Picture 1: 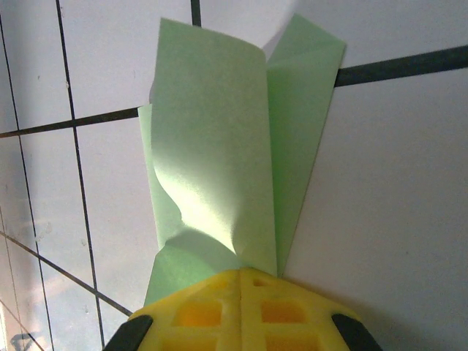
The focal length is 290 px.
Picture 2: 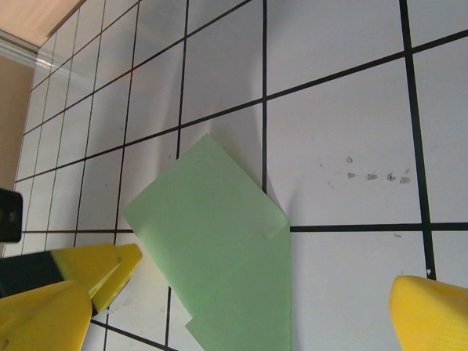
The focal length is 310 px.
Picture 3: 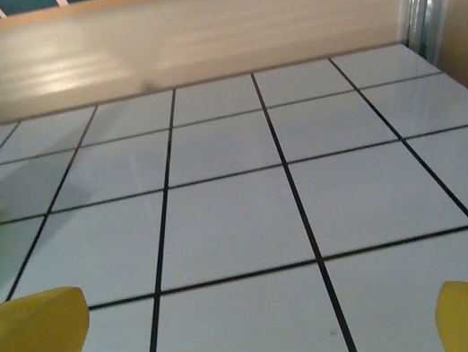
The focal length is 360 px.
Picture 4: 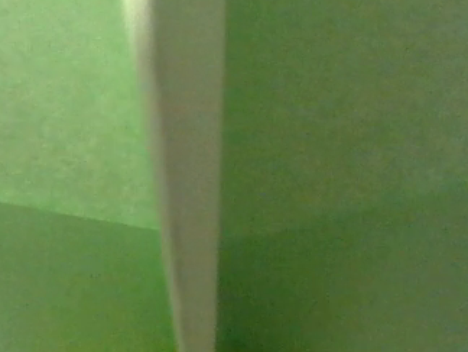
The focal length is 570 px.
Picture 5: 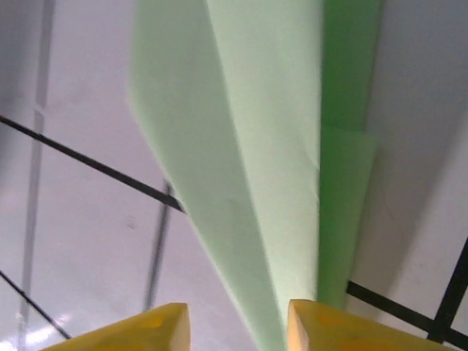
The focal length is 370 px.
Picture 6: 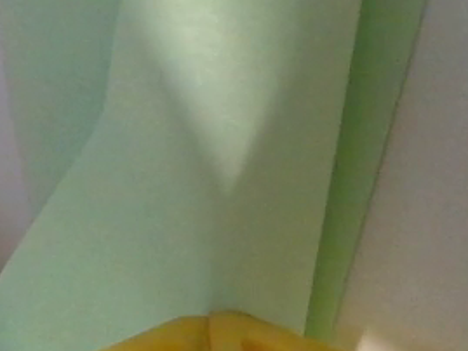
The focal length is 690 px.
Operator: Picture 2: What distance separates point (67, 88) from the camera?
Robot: Roughly 52.0 centimeters from the viewpoint.
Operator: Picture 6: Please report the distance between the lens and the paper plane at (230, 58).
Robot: I'd estimate 9.0 centimeters.
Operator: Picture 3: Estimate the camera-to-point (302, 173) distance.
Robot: 27.9 centimeters from the camera.
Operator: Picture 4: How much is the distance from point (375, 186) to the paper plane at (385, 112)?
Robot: The distance is about 1.0 centimeters.
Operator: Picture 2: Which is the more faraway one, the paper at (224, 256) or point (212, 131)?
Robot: The farther one is point (212, 131).
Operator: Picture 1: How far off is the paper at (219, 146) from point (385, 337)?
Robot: Around 6.2 centimeters, point to point.
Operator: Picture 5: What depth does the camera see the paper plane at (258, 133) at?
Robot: About 12.1 centimeters.
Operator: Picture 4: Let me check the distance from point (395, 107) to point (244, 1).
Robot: ~2.4 centimeters
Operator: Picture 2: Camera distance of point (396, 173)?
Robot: Roughly 17.2 centimeters from the viewpoint.
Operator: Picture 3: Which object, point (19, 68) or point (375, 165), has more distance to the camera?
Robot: Point (19, 68) is the more distant one.
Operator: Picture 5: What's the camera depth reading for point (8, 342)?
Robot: It's 24.3 centimeters away.
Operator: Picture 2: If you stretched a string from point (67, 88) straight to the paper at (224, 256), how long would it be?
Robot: I'd say 45.4 centimeters.
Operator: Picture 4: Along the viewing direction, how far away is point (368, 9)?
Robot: Roughly 7.3 centimeters.
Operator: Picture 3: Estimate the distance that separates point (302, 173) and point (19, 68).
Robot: roughly 39.1 centimeters
